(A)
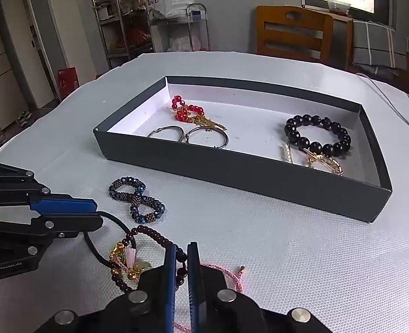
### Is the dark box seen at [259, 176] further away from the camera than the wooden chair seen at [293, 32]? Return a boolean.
False

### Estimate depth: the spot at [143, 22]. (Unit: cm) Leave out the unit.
222.7

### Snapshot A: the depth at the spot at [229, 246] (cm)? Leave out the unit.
16.7

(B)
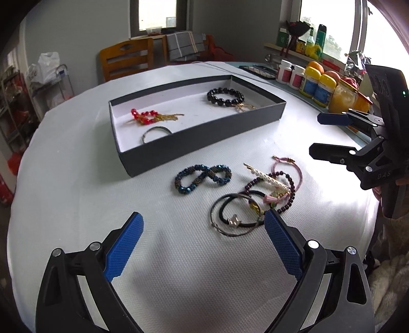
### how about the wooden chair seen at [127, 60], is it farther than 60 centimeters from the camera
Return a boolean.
True

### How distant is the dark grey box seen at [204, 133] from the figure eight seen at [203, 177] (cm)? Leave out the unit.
5.7

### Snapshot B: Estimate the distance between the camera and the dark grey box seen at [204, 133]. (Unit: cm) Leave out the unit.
19.5

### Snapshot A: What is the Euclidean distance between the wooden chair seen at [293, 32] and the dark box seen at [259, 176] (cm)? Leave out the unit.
119.4

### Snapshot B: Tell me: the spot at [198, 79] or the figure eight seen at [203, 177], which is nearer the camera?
figure eight seen at [203, 177]

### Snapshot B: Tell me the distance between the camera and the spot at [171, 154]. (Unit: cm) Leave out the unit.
18.8

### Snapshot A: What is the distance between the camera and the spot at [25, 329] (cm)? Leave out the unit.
10.7

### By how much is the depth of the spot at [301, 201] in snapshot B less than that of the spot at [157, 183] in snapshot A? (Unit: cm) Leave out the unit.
6.1

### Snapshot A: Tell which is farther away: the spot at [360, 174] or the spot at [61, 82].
spot at [61, 82]

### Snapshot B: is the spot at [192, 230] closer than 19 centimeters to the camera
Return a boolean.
True

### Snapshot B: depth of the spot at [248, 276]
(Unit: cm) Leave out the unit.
11.2

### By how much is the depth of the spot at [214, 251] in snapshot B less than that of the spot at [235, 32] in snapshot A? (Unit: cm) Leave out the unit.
108.3

